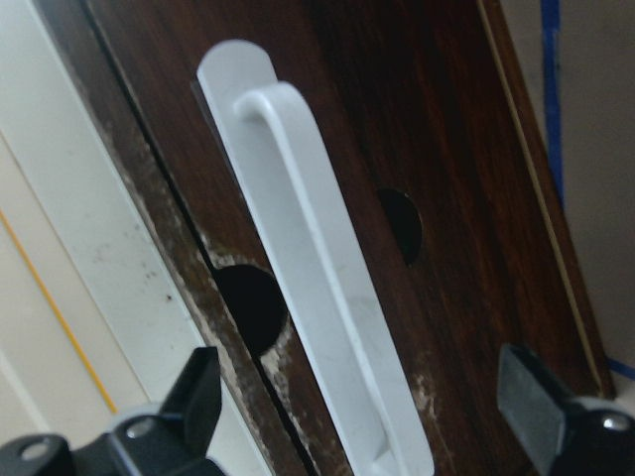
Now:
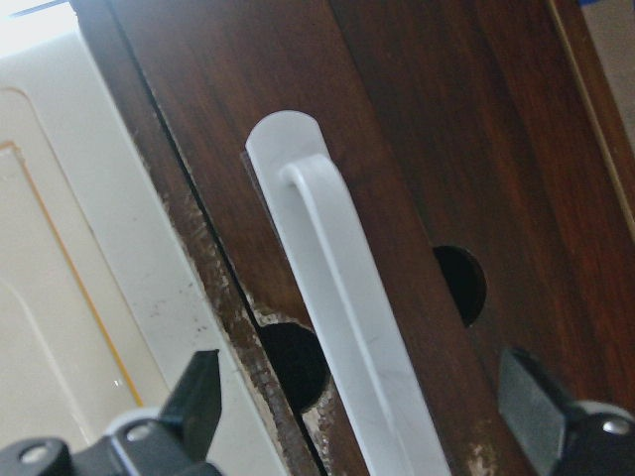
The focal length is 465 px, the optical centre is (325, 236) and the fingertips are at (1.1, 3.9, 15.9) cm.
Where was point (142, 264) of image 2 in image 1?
[80, 203]
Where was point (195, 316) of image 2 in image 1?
[143, 262]
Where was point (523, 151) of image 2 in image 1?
[449, 102]
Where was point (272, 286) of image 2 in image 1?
[228, 226]
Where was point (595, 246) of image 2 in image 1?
[507, 193]
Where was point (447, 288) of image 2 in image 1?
[391, 228]
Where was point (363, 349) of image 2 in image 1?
[332, 278]
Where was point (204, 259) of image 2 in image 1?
[154, 197]
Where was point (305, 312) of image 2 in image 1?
[262, 253]
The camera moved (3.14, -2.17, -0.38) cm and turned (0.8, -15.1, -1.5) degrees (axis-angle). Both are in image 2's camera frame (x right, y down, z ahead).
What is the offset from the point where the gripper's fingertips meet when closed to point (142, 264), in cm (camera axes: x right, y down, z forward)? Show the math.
Same point in image 1: (80, 203)
Lens distortion: small
Without the rotation = (80, 203) rotated by (-0.8, 15.1, 1.5) degrees = (221, 208)
Shift in x = 221 - 142 = 79 px
Pixels from centre = 221 - 325 = -104 px
Depth = (focal length × move right - pixels from centre × move ahead) / shift = (465 × 3.14 - (-104) × (-0.38)) / 79 = (1460.1 - 39.52) / 79 = 1420.58 / 79 = 18.0 cm
Right of the camera = (x - centre x) × depth / focal length = (142 - 325) × 18.0 / 465 = -7.1 cm
Down from the camera = (y - centre y) × depth / focal length = (264 - 236) × 18.0 / 465 = 1.1 cm
From the fingertips = (right, down, depth) - fingertips = (-7.1, 1.1, 18.0) - (1.1, 3.9, 15.9) = (-8.2, -2.8, 2.1) cm
Would the fingertips close on that exact spot? no
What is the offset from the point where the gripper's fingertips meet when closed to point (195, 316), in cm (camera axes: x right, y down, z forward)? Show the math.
Same point in image 1: (143, 262)
Lens distortion: small
Without the rotation = (143, 262) rotated by (-0.8, 15.1, 1.5) degrees = (273, 264)
Shift in x = 273 - 195 = 78 px
Pixels from centre = 273 - 325 = -52 px
Depth = (focal length × move right - pixels from centre × move ahead) / shift = (465 × 3.14 - (-52) × (-0.38)) / 78 = (1460.1 - 19.76) / 78 = 1440.34 / 78 = 18.5 cm
Right of the camera = (x - centre x) × depth / focal length = (195 - 325) × 18.5 / 465 = -5.2 cm
Down from the camera = (y - centre y) × depth / focal length = (316 - 236) × 18.5 / 465 = 3.2 cm
From the fingertips = (right, down, depth) - fingertips = (-5.2, 3.2, 18.5) - (1.1, 3.9, 15.9) = (-6.3, -0.7, 2.6) cm
Would the fingertips close on that exact spot? no
